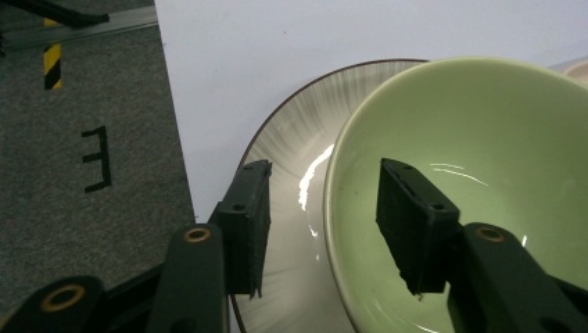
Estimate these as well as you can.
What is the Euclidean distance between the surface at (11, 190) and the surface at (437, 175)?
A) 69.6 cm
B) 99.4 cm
B)
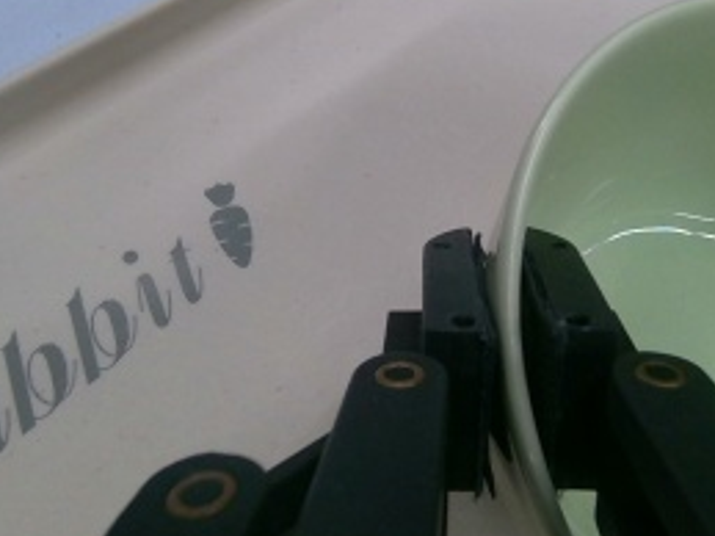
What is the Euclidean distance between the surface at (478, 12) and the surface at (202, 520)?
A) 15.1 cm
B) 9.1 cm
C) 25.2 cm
A)
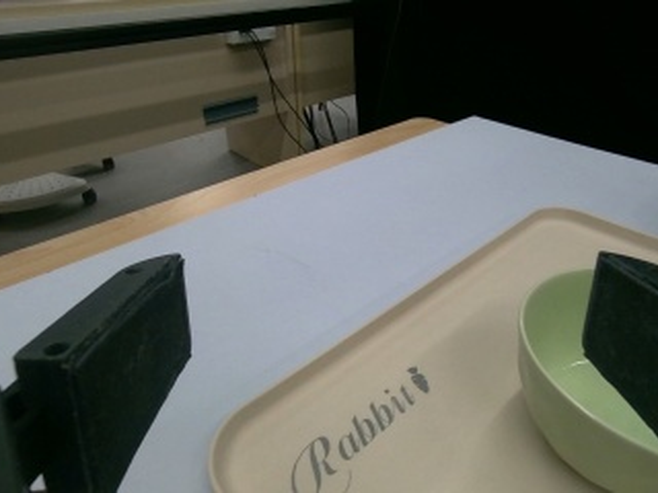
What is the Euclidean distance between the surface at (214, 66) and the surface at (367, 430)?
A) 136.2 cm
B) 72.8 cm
A)
